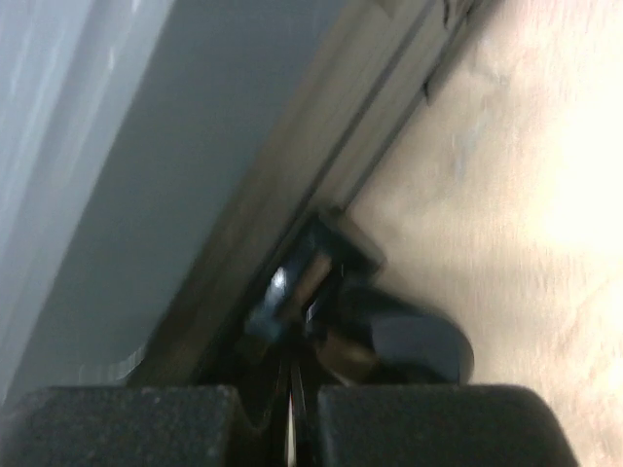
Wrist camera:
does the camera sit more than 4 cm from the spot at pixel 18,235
Yes.

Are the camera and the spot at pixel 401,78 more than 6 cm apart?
Yes.

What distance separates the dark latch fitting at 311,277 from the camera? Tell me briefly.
Estimated at 10.1 cm.

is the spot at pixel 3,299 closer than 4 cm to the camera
No.

